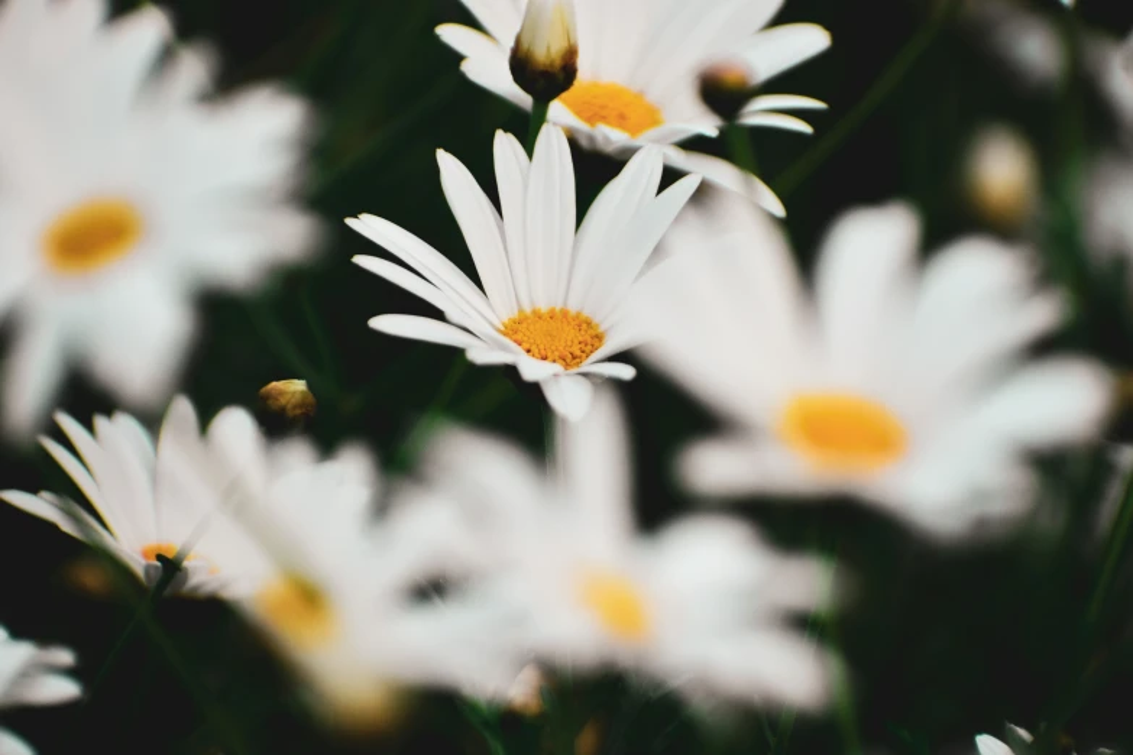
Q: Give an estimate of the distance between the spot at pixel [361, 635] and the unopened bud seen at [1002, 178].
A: 6.8 in
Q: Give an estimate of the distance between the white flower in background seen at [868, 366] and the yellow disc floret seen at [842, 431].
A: 0.5 in
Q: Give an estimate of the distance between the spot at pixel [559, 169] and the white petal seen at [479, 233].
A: 0.5 in
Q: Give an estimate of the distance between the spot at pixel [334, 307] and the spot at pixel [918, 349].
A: 4.8 in
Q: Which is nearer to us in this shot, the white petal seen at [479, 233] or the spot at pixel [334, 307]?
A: the white petal seen at [479, 233]
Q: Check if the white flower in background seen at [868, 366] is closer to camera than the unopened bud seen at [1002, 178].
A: yes
